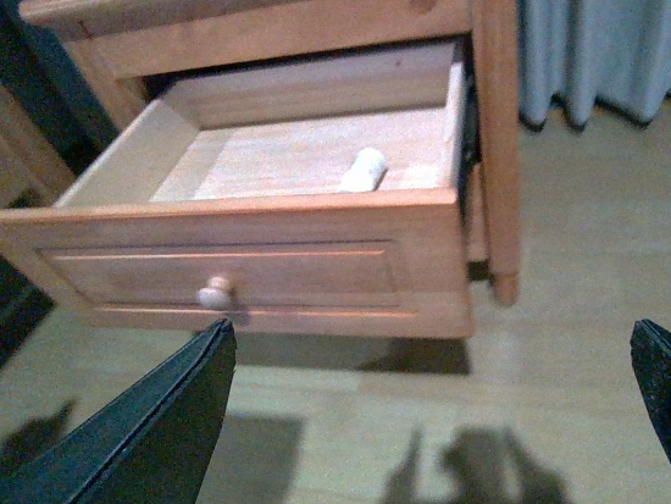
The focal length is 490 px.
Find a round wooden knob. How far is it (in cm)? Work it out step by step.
Position in the image: (215, 297)
Opposite edges: (198, 294), (231, 294)
Span in the image = 231 - 198 = 33 px
Actual span ≈ 2.4 cm
Distance = focal length * actual span / span in the image = 490 * 2.4 / 33 = 35.6 cm
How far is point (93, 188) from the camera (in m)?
0.435
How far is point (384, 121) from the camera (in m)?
0.512
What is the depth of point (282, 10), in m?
0.437
